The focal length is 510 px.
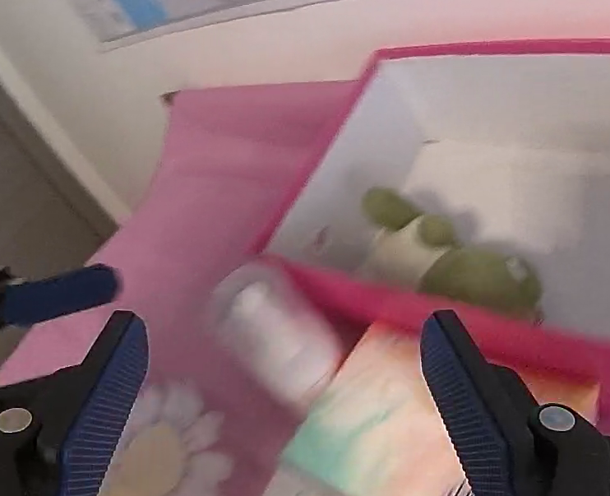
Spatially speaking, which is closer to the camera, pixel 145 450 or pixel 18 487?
pixel 18 487

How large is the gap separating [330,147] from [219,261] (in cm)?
18.1

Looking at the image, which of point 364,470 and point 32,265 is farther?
point 32,265

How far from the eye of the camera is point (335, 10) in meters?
0.396

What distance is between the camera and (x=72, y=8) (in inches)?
27.71

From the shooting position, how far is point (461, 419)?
3.56 inches

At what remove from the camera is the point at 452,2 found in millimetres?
323

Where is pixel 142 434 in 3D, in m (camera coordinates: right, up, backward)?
(-0.121, -0.145, -0.355)

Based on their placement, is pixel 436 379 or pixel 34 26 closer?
pixel 436 379

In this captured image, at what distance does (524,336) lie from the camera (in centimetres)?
19.0

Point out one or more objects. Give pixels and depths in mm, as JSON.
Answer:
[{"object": "pink box", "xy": [513, 341], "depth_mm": 199}]

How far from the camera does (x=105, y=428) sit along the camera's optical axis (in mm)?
85

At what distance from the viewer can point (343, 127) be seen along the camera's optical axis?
0.328 metres

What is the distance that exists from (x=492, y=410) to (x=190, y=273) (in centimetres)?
40.4

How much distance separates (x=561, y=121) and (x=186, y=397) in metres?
0.329

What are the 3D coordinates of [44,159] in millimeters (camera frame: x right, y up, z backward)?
(-782, 250, -1367)

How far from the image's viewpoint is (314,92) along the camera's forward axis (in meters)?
0.473

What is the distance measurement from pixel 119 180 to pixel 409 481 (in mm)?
1348
